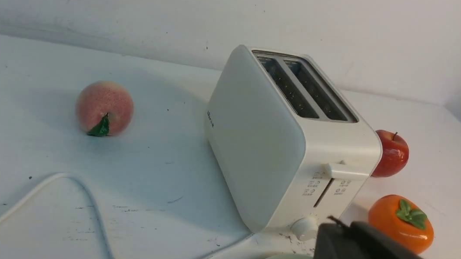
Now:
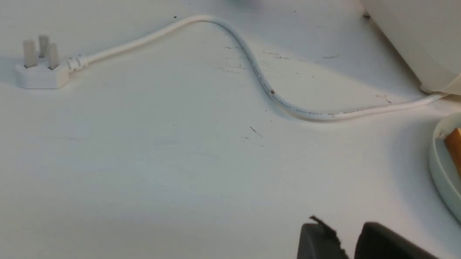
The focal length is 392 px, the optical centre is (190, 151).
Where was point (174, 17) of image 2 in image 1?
[30, 178]
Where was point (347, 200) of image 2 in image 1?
out of view
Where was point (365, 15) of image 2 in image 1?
[207, 143]
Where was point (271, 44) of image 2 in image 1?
[122, 194]
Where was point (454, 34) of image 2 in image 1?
[260, 193]
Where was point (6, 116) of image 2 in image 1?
out of view
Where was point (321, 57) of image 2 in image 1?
[165, 202]
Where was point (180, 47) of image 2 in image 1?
[32, 218]
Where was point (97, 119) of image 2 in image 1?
out of view
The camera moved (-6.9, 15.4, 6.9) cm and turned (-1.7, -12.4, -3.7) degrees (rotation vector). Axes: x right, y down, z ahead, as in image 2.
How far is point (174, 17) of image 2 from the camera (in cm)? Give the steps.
In image 1: (30, 178)
Lens distortion: small
With the camera's turn undone = (30, 178) rotated by (1.7, 12.4, 3.7) degrees = (121, 158)
Shift in y = 158 − 17 = 141 px
Pixels from centre = 158 − 151 = 7 px
Depth = (focal length × move down − pixels from centre × move ahead) / shift = (392 × 15.4 − 7 × 6.9) / 141 = (6036.8 − 48.3) / 141 = 5988.5 / 141 = 42.5 cm
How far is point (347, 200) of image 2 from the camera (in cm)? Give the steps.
In image 1: out of view, so can't triangulate
Depth by eye ≈ 28.3 cm
